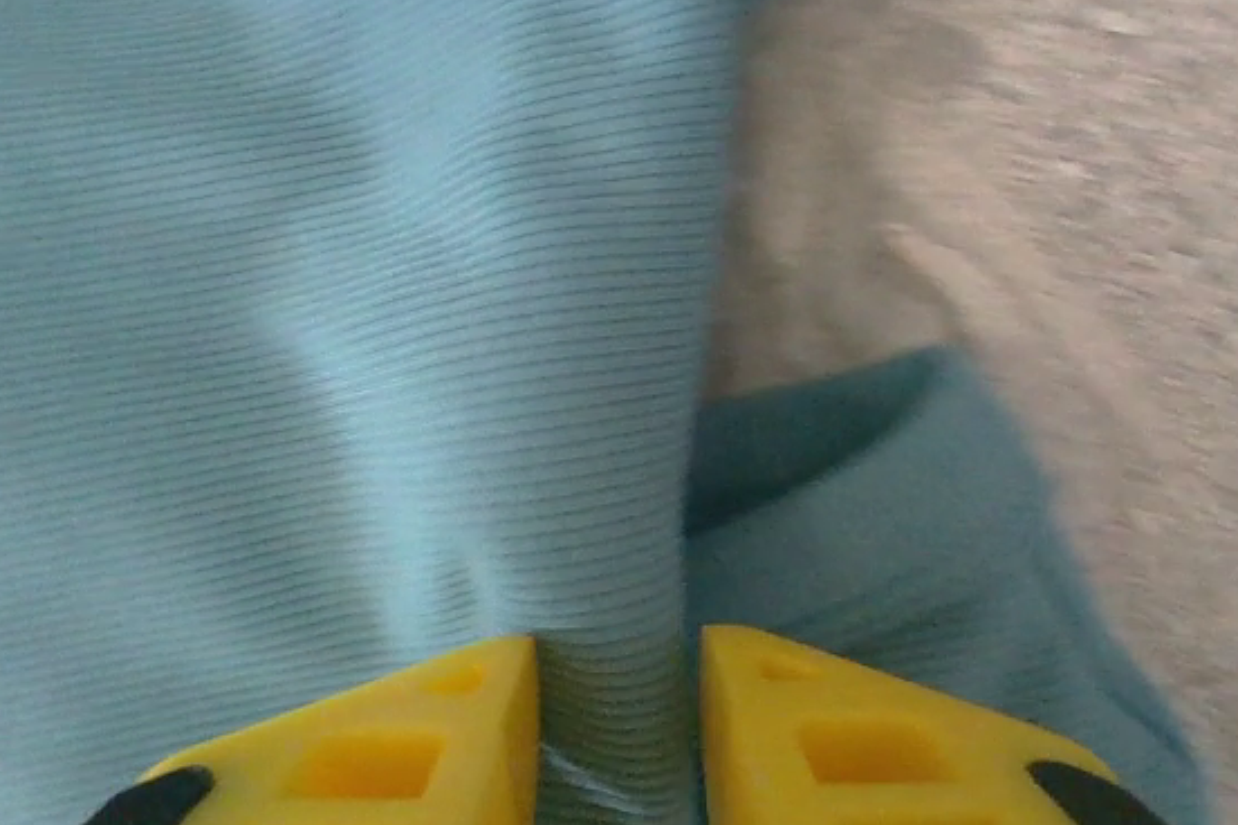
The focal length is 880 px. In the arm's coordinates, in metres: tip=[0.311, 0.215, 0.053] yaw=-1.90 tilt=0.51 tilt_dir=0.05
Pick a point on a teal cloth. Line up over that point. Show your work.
Teal cloth: pixel (310, 122)
Where the gripper would land: (623, 668)
Gap right in the image ~ -0.051 m
Gap up in the image ~ 0.069 m
Image right, in the arm's axes = (cos(yaw), sin(yaw)) = (cos(-1.90), sin(-1.90)) = (-0.323, -0.946)
Image up, in the arm's axes = (-sin(yaw), cos(yaw)) = (0.946, -0.323)
Move = gap right * image right + gap up * image up = -0.051 * (-0.323, -0.946) + 0.069 * (0.946, -0.323) = (0.082, 0.026) m
Goal = tip + move = (0.311, 0.215) + (0.082, 0.026) = (0.393, 0.241) m
Length of the move = sqrt(0.082**2 + 0.026**2) = 0.086 m
Lined up to begin with (within 0.02 m)? 0.086 >= 0.02, so no
